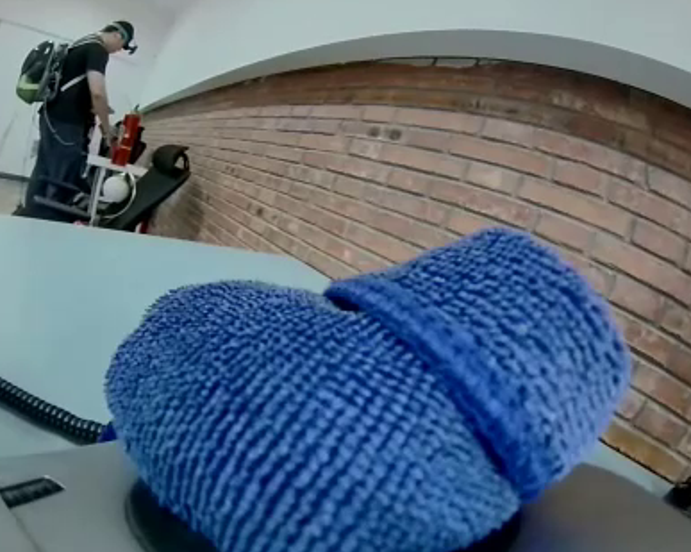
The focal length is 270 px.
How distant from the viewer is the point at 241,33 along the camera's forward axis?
1.062 meters

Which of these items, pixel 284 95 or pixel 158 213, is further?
pixel 158 213

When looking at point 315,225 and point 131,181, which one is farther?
point 131,181

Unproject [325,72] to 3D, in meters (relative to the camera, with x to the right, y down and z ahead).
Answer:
(-0.066, -0.760, 0.861)

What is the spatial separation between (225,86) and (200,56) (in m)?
0.413

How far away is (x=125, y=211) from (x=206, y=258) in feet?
3.130

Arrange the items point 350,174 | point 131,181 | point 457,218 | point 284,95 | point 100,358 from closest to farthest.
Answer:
point 100,358, point 457,218, point 350,174, point 284,95, point 131,181

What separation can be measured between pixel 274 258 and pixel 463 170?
1.797 feet

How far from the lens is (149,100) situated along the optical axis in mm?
2283

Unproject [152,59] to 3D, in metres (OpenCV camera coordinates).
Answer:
(-2.618, -2.988, 2.581)

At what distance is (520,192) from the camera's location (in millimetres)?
499

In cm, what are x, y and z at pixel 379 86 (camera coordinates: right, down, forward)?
(10.8, -57.5, 72.0)

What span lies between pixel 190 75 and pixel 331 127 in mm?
1512

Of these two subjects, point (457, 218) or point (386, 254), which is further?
point (386, 254)

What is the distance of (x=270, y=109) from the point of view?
104.4 centimetres

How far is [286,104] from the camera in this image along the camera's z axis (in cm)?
98.3

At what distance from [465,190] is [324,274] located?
17.36 inches

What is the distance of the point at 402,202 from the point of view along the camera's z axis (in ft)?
2.156

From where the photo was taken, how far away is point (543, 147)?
0.470m

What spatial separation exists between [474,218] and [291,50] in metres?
0.845

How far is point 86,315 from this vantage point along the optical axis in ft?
0.701

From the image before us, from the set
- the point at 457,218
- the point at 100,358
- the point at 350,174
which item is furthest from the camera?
the point at 350,174

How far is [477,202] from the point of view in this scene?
1.807 ft
